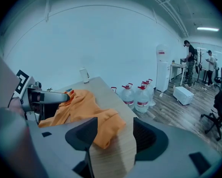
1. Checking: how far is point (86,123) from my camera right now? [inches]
around 2.5 inches
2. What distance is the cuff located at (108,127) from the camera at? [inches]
around 5.1 inches
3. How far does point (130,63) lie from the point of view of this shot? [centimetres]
around 103.6 centimetres
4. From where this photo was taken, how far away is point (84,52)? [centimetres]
around 73.8 centimetres
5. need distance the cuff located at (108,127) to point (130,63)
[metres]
around 1.147 metres
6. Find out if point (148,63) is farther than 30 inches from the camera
yep
